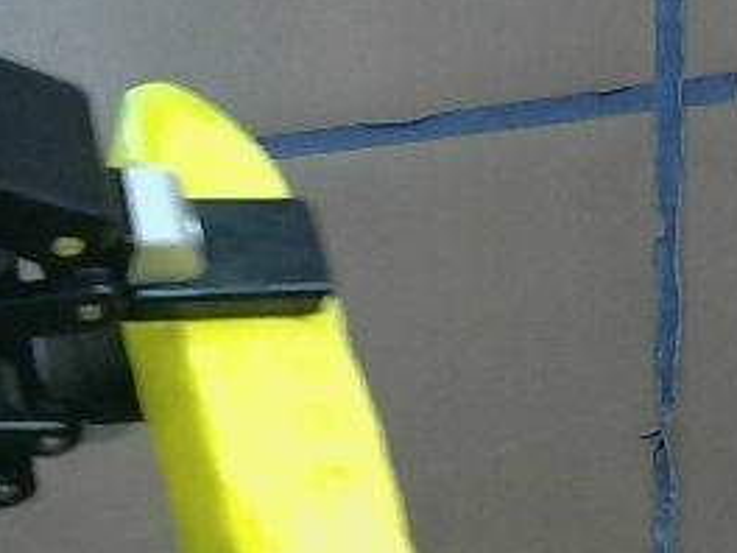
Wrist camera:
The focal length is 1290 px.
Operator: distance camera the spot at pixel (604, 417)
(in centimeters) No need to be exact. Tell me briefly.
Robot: It's 40 centimeters away.
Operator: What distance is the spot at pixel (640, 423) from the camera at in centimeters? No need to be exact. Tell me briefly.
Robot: It's 40 centimeters away.
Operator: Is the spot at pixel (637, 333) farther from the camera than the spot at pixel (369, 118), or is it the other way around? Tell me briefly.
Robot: It would be the spot at pixel (369, 118).
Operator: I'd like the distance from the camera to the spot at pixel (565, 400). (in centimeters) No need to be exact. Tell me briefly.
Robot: I'd say 41 centimeters.
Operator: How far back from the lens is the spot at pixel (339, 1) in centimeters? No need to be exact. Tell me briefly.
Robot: The depth is 49 centimeters.
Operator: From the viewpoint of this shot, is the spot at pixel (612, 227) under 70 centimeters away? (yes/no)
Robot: Yes
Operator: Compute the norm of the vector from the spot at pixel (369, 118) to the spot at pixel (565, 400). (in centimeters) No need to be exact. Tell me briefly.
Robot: It's about 13 centimeters.
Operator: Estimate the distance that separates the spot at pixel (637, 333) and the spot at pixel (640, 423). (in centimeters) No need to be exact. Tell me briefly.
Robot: Just about 3 centimeters.
